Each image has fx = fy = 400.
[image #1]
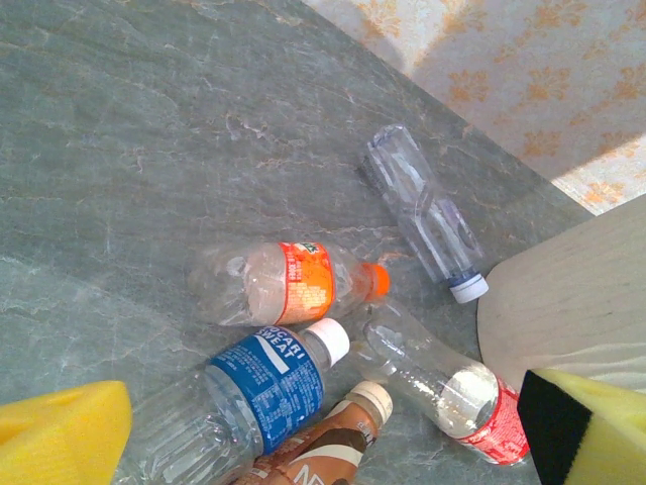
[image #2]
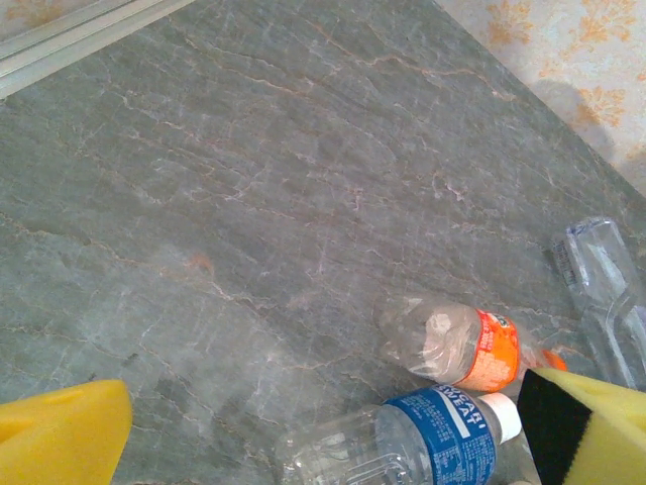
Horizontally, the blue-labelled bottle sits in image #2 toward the right.
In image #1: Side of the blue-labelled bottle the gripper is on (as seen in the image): right
